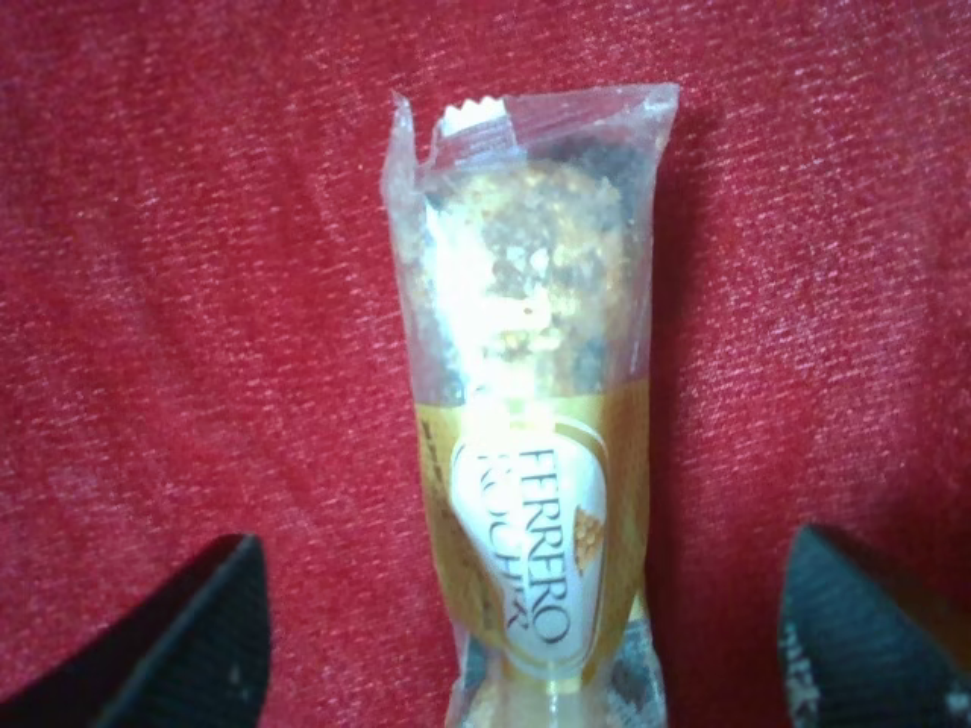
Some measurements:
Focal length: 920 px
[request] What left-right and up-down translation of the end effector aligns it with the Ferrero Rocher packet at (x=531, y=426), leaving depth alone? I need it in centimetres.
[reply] Right 0.2 cm, then up 1.6 cm
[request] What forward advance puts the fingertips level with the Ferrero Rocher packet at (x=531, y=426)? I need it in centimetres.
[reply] Approx. 1.8 cm
